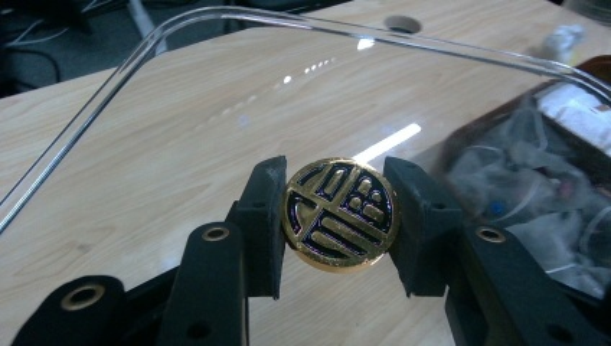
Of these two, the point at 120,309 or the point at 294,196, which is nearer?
the point at 120,309

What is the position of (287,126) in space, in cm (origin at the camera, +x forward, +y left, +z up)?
(29.0, 1.7, 4.4)

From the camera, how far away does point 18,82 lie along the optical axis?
1.232m

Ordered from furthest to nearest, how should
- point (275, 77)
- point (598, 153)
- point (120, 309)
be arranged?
point (275, 77) > point (598, 153) > point (120, 309)

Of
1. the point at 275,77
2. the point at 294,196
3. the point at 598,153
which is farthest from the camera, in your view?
the point at 275,77

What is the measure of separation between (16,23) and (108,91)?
1758mm

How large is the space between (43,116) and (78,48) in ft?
4.713

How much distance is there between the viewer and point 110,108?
297mm

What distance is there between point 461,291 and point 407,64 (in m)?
0.333

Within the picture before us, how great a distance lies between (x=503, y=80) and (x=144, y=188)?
0.378m

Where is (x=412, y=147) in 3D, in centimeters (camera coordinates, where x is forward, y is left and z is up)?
(27.9, -9.6, 2.3)

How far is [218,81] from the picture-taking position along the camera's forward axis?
32.7 centimetres

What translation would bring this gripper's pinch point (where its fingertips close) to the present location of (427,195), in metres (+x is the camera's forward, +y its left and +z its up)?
(-0.033, -0.022, 0.002)

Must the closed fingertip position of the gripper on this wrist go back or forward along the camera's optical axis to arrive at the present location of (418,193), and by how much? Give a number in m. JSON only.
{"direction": "back", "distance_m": 0.032}

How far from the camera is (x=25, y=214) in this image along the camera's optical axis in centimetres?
22.8

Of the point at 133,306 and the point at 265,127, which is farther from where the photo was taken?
the point at 265,127

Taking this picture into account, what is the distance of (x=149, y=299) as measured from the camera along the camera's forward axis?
0.067 meters

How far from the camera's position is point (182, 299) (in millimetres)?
53

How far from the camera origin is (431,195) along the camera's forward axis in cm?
8.1

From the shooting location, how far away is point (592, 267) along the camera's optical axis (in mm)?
170

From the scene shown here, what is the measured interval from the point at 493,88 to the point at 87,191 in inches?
15.64

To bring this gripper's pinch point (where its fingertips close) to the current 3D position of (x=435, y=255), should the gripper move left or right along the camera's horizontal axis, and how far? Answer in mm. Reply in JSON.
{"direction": "right", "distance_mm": 22}

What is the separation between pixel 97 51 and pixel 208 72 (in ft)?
4.585

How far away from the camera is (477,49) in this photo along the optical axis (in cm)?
37.9

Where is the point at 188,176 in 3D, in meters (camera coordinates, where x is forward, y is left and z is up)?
(0.252, 0.095, -0.003)

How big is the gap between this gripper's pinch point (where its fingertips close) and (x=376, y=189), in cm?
2.4
